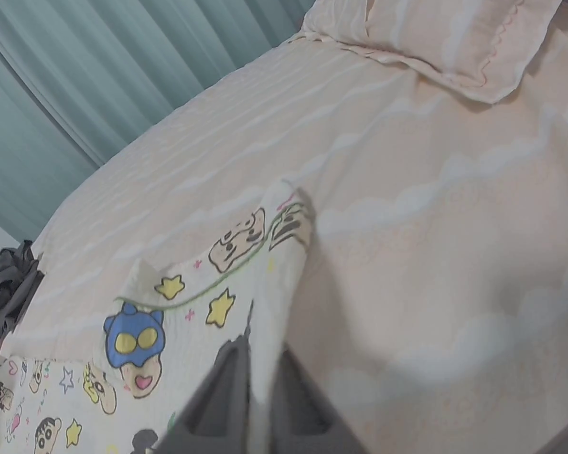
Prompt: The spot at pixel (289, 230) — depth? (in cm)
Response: Approximately 11.9 centimetres.

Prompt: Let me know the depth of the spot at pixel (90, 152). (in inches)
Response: That's 47.9 inches.

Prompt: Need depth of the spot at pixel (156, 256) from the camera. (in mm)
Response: Roughly 206 millimetres from the viewpoint.

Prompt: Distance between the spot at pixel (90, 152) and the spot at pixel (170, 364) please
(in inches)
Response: About 65.8 inches, straight-line.

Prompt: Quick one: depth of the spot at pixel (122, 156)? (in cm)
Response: Maybe 84.5 centimetres.

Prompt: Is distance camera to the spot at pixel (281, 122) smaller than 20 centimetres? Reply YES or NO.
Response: NO

